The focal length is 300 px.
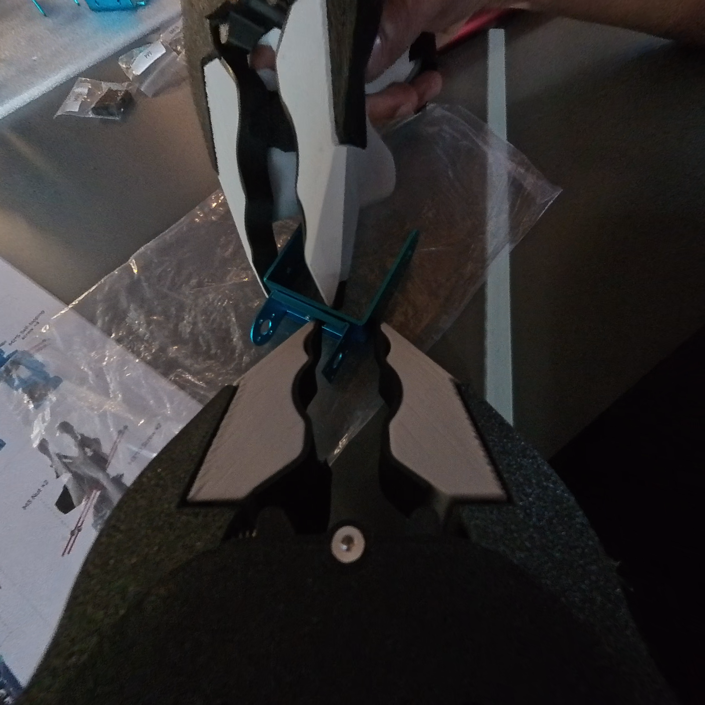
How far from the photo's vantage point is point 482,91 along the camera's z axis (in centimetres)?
20.9

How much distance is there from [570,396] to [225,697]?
6.30 inches

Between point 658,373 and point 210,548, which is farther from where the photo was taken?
point 658,373

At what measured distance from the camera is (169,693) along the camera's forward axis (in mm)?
37

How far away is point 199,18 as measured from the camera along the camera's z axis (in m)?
0.120

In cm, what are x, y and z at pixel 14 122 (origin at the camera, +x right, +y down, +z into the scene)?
(-27.3, -18.5, 23.8)

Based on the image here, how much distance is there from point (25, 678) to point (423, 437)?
195mm

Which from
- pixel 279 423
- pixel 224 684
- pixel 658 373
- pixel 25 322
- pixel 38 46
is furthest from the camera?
pixel 38 46

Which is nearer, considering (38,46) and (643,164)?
(643,164)

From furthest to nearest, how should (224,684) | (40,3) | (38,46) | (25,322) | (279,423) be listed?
(40,3) > (38,46) > (25,322) > (279,423) > (224,684)

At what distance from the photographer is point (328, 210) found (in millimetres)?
114

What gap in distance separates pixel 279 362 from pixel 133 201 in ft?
0.626

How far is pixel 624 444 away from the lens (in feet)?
0.431

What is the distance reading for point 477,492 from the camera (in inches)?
2.51

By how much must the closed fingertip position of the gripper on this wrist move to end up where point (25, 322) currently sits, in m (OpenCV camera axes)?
(-0.196, -0.004, 0.025)

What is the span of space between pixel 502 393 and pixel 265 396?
4.47 inches

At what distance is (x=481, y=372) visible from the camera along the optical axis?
0.486 ft

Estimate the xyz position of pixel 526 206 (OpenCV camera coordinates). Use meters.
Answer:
(0.104, -0.087, 0.176)

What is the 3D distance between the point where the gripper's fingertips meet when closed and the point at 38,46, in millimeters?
400

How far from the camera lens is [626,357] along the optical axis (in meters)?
0.144

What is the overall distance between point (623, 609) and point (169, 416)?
174mm

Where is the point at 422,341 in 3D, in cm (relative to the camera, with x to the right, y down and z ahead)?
(3.7, -0.6, 15.5)

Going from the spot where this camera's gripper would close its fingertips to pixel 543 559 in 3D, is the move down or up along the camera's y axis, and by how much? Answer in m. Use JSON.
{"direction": "down", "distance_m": 0.052}

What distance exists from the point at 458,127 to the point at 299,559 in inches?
9.99

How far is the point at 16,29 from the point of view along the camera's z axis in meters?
0.276

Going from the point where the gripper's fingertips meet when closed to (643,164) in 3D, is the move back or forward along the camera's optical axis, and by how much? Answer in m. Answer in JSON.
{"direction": "forward", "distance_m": 0.027}

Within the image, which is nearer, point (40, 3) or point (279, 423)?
point (279, 423)
